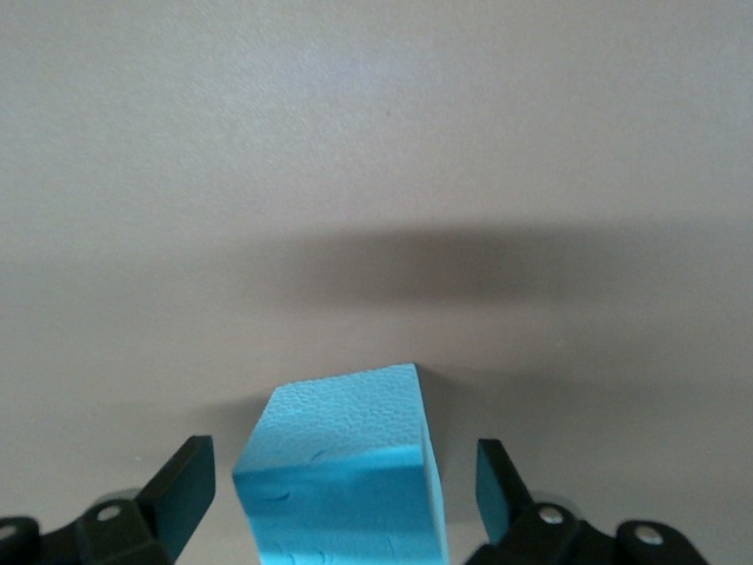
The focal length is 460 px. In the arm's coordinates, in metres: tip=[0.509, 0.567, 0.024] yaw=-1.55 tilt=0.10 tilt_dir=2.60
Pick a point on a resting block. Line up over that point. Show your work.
Resting block: pixel (335, 476)
Going straight down, the gripper lands at: (349, 450)
Gap right in the picture ≈ -0.001 m
Gap up in the picture ≈ 0.006 m (as if seen from straight overhead; perspective puts the point's pixel below the landing spot)
Picture right, in the arm's axes = (cos(yaw), sin(yaw)) = (cos(-1.55), sin(-1.55)) = (0.021, -1.000)
Picture up, in the arm's axes = (-sin(yaw), cos(yaw)) = (1.000, 0.021)
Move = gap right * picture right + gap up * picture up = -0.001 * (0.021, -1.000) + 0.006 * (1.000, 0.021) = (0.006, 0.001) m
New position = tip + move = (0.509, 0.567) + (0.006, 0.001) = (0.515, 0.568) m
Distance to move = sqrt(0.006^2 + 0.001^2) = 0.006 m
Lined up to begin with (within 0.02 m)? 0.006 < 0.02, so yes
